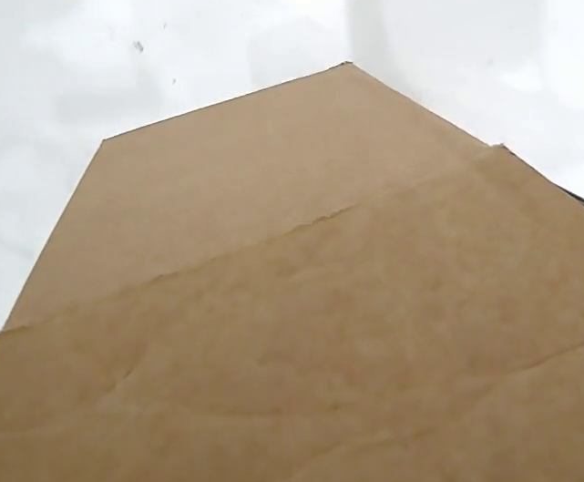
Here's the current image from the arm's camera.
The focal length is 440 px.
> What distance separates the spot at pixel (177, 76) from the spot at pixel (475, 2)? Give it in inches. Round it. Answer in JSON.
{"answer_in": 5}
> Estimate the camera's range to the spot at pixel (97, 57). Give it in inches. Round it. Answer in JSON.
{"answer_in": 7}
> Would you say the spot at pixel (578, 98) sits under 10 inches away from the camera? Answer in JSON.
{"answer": true}
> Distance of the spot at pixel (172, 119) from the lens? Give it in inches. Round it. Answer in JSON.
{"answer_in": 7}
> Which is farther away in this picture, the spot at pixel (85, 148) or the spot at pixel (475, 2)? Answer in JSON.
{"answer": "spot at pixel (85, 148)"}
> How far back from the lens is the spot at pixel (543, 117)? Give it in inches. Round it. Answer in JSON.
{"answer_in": 6}
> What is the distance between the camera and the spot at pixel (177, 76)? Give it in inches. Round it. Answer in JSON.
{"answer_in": 7}
